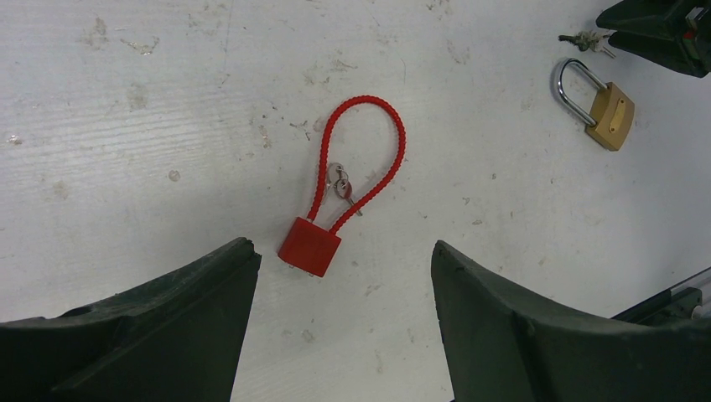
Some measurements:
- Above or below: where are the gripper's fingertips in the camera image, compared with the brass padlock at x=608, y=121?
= below
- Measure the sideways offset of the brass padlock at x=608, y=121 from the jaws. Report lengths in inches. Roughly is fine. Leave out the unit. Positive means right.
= +10
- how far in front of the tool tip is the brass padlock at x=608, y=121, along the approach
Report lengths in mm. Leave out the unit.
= 219
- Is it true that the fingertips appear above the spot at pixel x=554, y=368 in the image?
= yes
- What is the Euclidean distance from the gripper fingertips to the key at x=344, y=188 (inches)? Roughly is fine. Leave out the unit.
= 5
